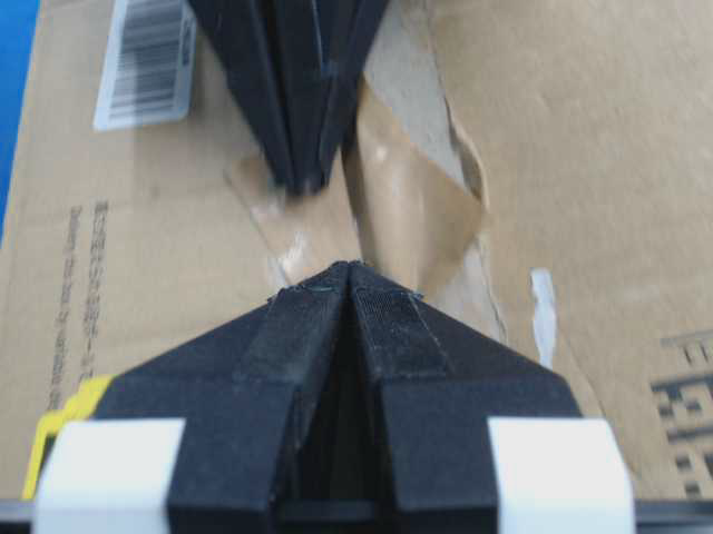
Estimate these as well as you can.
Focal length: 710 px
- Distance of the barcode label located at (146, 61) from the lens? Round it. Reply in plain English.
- 21 cm from the camera.
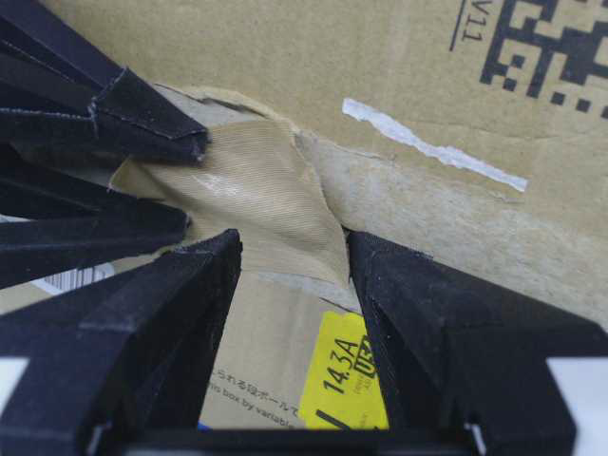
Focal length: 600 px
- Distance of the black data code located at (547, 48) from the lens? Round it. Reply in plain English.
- 13 cm from the camera.
